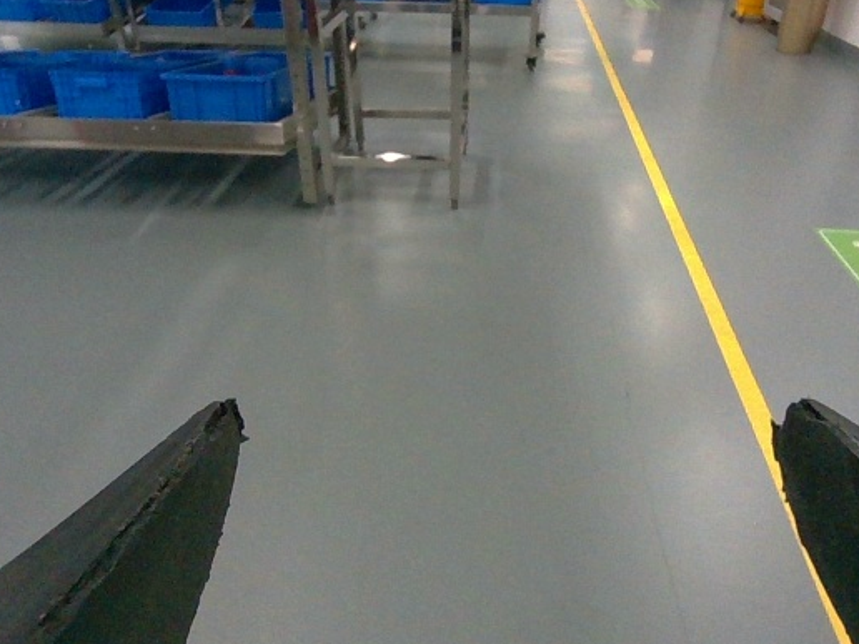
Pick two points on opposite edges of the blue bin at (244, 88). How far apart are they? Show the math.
True size ≈ 39.5 cm
Edge pixels: (169, 92), (291, 86)
Apparent size = √((291 - 169)² + (92 - 86)²) = 122 px
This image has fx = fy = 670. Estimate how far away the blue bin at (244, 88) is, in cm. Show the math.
Distance from the camera = focal length · true size / apparent size = 670 · 39.5 / 122 = 216.9 cm
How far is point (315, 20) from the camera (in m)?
2.149
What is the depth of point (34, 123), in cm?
222.4
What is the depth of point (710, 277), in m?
2.045
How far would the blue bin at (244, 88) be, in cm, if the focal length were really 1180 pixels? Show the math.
Distance from the camera = focal length · true size / apparent size = 1180 · 39.5 / 122 = 382.0 cm
